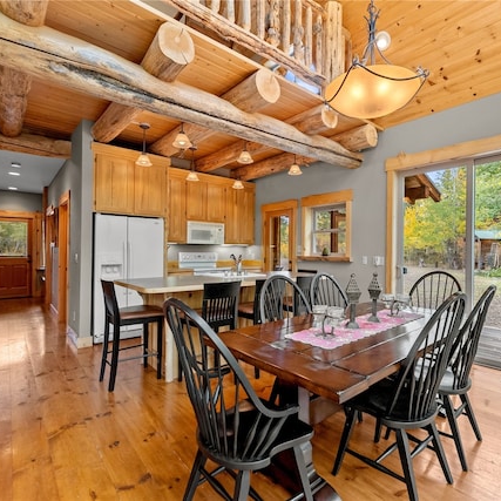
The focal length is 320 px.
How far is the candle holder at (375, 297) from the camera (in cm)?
214.9
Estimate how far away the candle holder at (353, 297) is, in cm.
198.7
